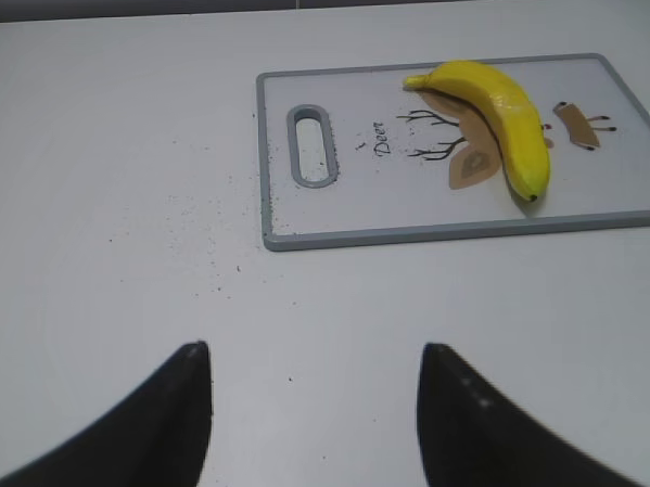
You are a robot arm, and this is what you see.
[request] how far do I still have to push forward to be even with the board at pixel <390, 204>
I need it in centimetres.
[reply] 32.6 cm
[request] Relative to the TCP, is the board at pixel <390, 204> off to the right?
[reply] yes
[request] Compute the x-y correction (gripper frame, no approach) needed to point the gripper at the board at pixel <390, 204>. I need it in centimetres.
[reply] 6.7 cm right, 5.3 cm down
